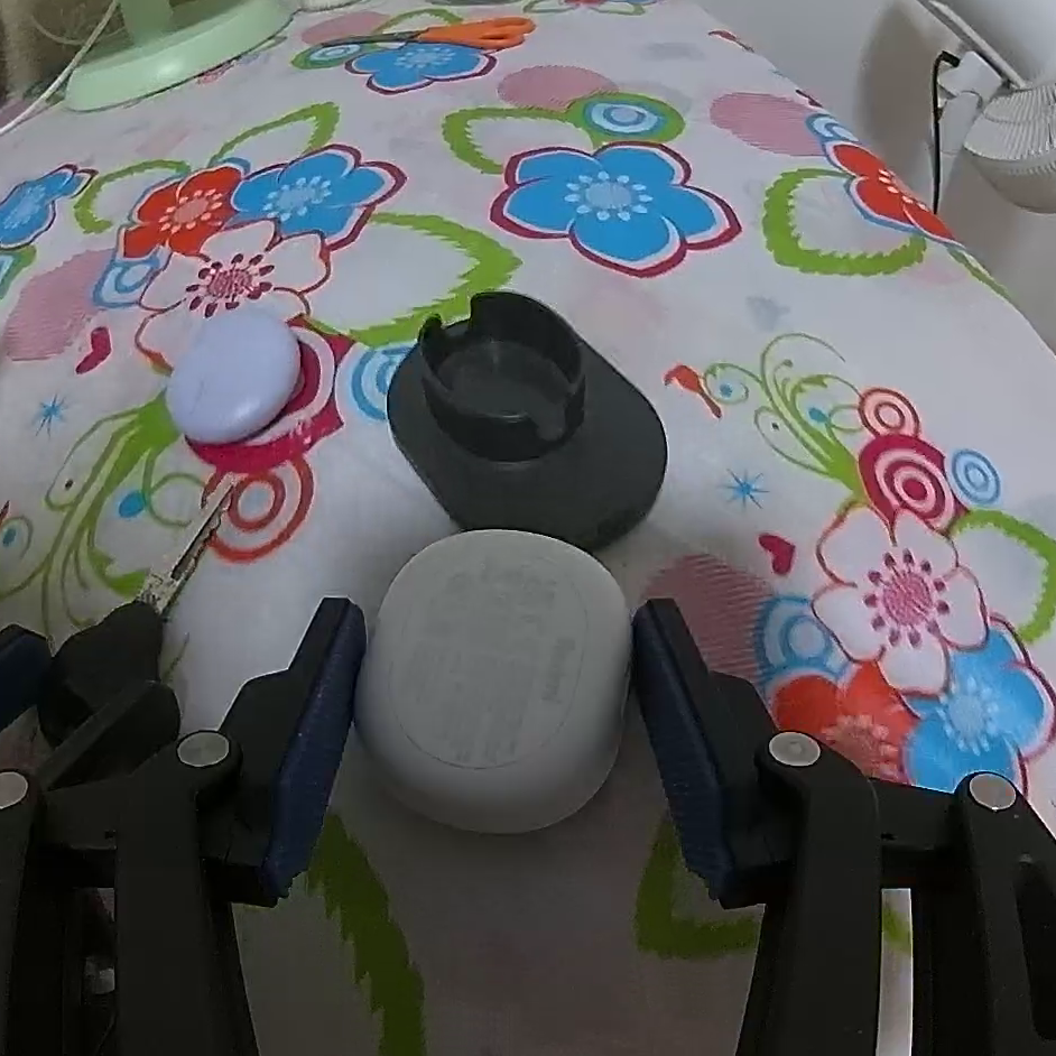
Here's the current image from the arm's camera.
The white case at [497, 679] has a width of 1.7 in.
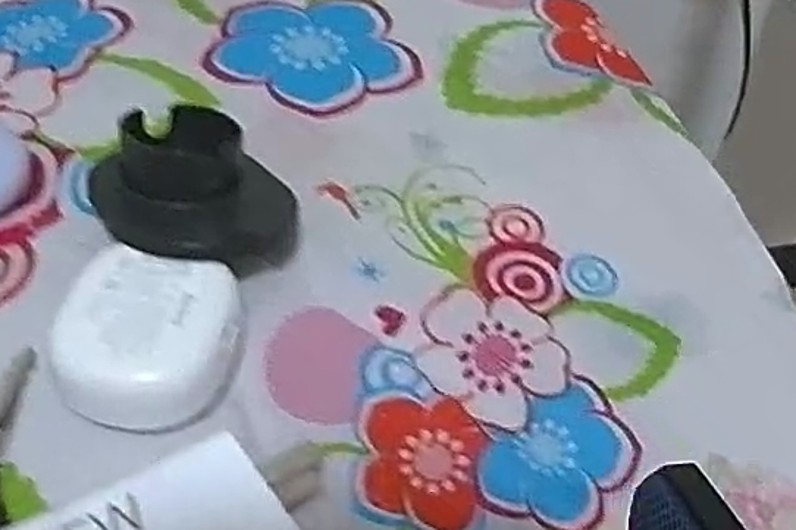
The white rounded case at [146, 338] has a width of 1.8 in.
